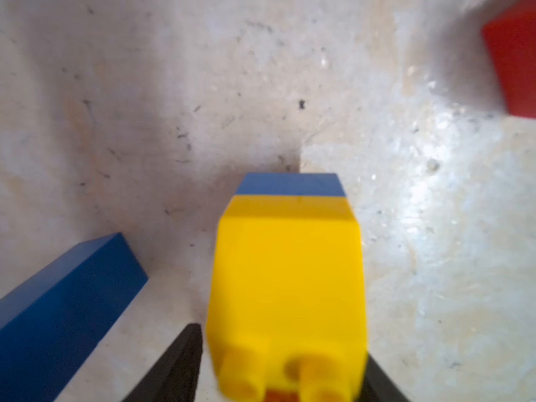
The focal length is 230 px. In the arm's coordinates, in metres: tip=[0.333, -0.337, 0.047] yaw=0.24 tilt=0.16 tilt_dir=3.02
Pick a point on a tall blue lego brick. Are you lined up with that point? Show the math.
Tall blue lego brick: pixel (3, 365)
Spot straight below the gripper: (272, 280)
Offset right in the image: about -0.077 m
Offset up in the image: about 0.012 m (as if seen from straight overhead; perspective puts the point's pixel below the landing spot)
Image right, in the arm's axes = (cos(yaw), sin(yaw)) = (cos(0.24), sin(0.24)) = (0.971, 0.238)
Image up, in the arm's axes = (-sin(yaw), cos(yaw)) = (-0.238, 0.971)
Move = offset right * image right + offset up * image up = -0.077 * (0.971, 0.238) + 0.012 * (-0.238, 0.971) = (-0.078, -0.007) m
Target = tip + move = (0.333, -0.337) + (-0.078, -0.007) = (0.255, -0.344) m
Length of the move = sqrt((-0.078)^2 + (-0.007)^2) = 0.078 m
Lined up (within 0.02 m)? 0.078 >= 0.02, so no
